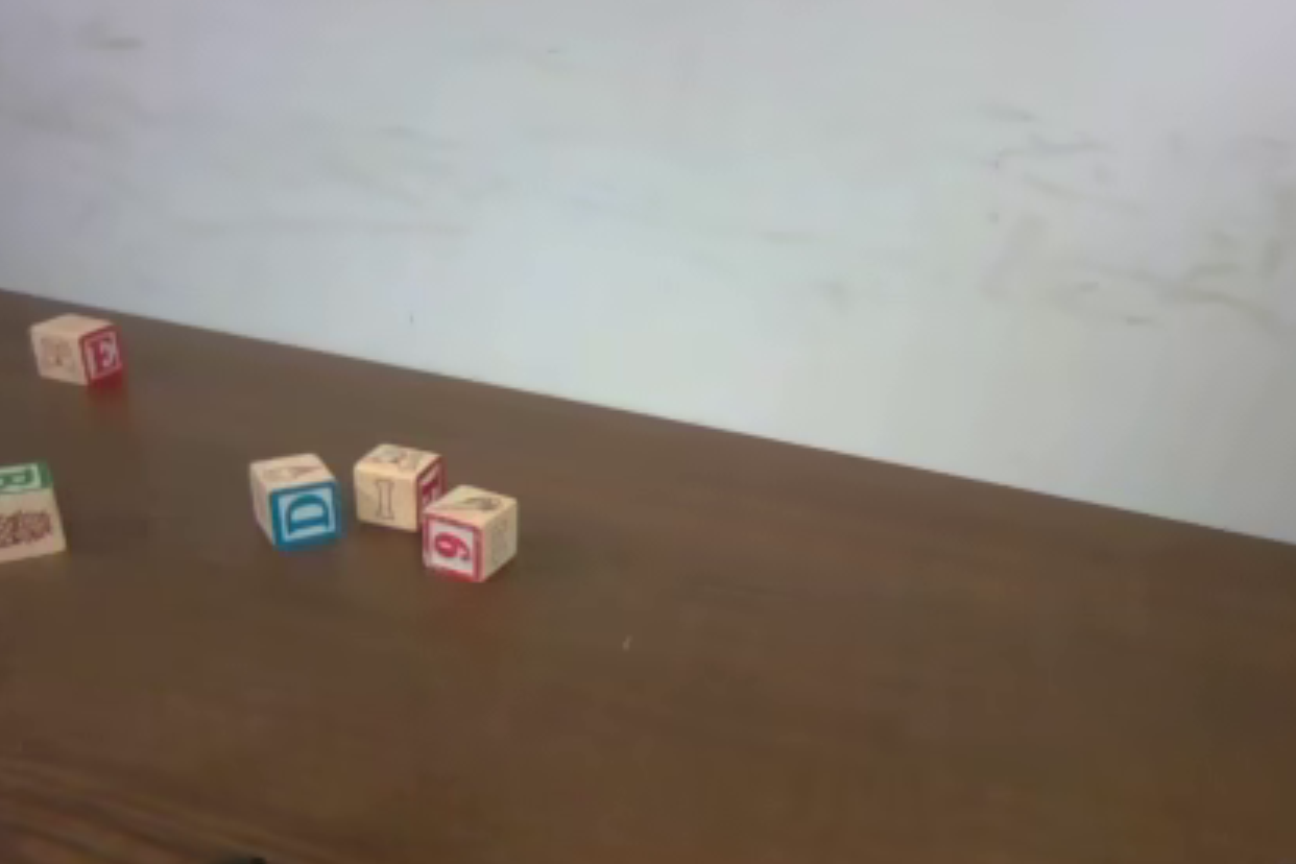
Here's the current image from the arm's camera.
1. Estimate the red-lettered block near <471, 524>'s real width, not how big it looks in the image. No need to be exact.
The estimated width of the red-lettered block near <471, 524> is 4 cm.
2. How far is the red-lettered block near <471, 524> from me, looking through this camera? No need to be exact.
In this image, the depth of the red-lettered block near <471, 524> is roughly 45 cm.
